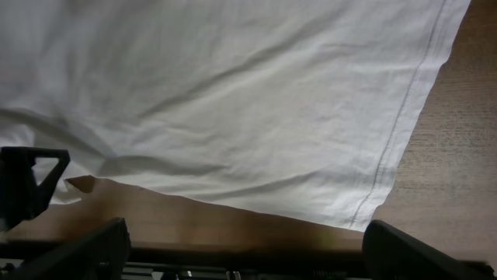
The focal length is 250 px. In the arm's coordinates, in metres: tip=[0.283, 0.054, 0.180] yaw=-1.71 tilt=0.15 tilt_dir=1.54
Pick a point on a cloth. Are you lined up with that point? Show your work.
Cloth: at (235, 103)
Where the gripper would land: (275, 95)
Error right in the picture ≈ -0.043 m
Error up in the picture ≈ -0.012 m
Picture right, in the arm's axes = (cos(yaw), sin(yaw)) = (cos(-1.71), sin(-1.71)) = (-0.139, -0.990)
Picture up, in the arm's axes = (-sin(yaw), cos(yaw)) = (0.990, -0.139)
Move = error right · picture right + error up · picture up = -0.043 · (-0.139, -0.990) + (-0.012) · (0.990, -0.139) = (-0.006, 0.044) m
New position = tip + move = (0.283, 0.054) + (-0.006, 0.044) = (0.277, 0.098) m
Distance to move = √((-0.006)² + 0.044²) = 0.044 m
Lined up (within 0.02 m)? 0.044 ≥ 0.02, so no
